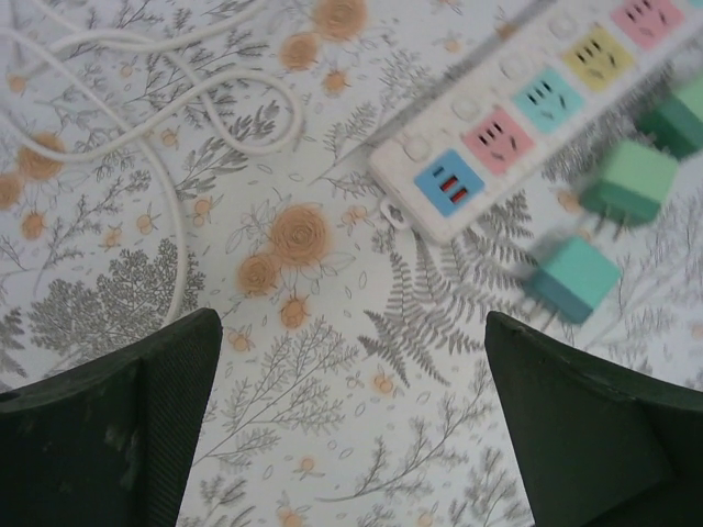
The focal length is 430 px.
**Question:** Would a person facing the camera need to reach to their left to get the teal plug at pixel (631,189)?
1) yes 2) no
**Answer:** 1

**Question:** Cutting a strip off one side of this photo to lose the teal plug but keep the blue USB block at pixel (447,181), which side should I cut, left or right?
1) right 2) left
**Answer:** 1

